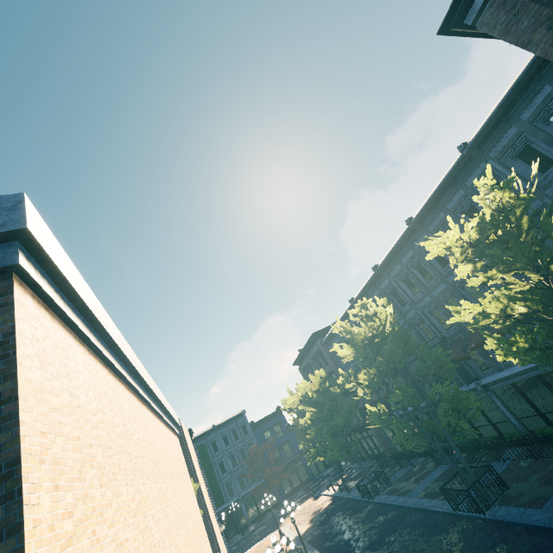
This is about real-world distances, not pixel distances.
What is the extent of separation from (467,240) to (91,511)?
31.4 feet

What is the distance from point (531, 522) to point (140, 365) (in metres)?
15.2

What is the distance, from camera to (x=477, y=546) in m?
11.0

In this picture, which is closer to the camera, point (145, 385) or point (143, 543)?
point (143, 543)

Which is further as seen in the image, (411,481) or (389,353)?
(411,481)

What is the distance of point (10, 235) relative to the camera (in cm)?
307

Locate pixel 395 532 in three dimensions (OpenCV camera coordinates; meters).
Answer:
(6.65, 14.34, 15.48)

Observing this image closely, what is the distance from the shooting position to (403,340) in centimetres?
1600

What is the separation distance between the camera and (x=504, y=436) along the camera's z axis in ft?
55.3

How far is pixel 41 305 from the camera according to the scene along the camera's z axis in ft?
11.4

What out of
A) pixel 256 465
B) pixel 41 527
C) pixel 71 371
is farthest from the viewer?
pixel 256 465

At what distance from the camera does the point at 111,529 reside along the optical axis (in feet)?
10.6

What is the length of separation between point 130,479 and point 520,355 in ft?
31.9

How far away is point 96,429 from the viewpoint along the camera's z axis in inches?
151

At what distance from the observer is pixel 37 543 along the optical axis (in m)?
2.00

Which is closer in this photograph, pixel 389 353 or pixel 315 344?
pixel 389 353

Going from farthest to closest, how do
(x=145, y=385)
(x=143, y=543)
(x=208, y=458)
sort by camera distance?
(x=208, y=458) > (x=145, y=385) > (x=143, y=543)

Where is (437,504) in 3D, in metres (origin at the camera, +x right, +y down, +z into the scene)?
(8.95, 12.65, 15.36)

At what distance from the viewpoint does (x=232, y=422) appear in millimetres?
44469

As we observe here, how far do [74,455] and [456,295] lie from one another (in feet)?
63.8

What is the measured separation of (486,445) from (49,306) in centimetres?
2182

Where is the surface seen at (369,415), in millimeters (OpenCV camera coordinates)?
(5181, 7735, 15422)

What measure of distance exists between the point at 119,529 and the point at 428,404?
15.7 metres
